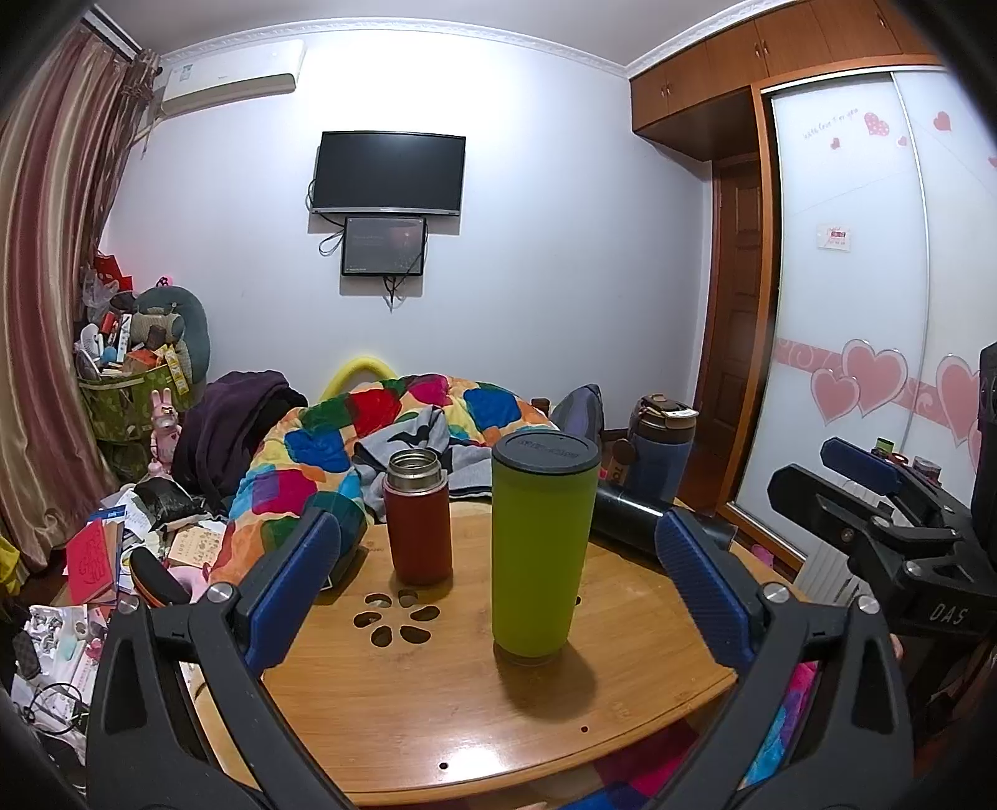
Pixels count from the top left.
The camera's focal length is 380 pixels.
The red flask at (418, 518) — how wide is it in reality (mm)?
About 58 millimeters across.
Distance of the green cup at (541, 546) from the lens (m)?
That's 0.214 meters.
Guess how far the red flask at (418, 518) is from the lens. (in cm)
The depth is 31.9 centimeters.
